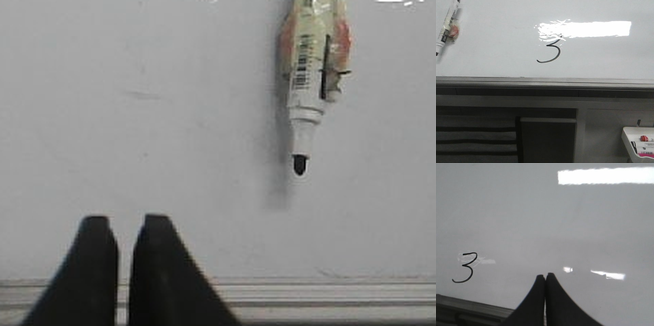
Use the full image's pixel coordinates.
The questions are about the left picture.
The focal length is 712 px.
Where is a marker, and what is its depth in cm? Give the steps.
Pixel: (315, 24)
Opposite edges: (294, 20), (343, 20)
Size in pixels = 343 - 294 = 49 px
Actual size ≈ 2.2 cm
Depth = focal length · actual size / size in pixels = 712 · 2.2 / 49 = 32.0 cm
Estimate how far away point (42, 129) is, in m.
0.305
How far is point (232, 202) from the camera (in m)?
0.295
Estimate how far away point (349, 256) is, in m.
0.288
